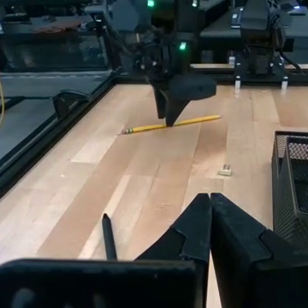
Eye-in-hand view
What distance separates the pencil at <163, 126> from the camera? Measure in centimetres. 51.7
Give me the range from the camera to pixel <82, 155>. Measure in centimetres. 46.3
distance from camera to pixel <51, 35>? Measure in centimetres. 205.5
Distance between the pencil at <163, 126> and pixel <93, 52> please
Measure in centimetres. 332.0
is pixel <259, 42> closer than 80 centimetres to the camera yes
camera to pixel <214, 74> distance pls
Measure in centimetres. 70.0
